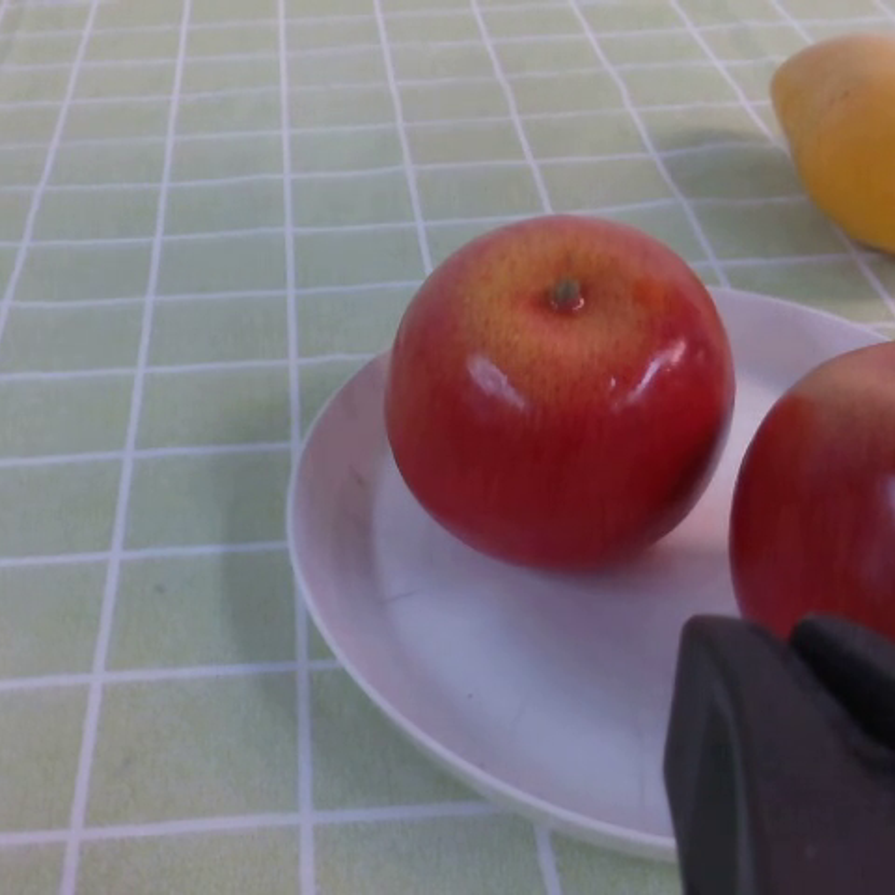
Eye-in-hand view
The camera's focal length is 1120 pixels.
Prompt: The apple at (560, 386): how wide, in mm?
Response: It's about 76 mm across.

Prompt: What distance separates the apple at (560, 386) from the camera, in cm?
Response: I'd say 23.2 cm.

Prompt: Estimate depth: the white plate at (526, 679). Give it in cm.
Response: That's 25.8 cm.

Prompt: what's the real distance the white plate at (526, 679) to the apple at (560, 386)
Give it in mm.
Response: Around 70 mm.

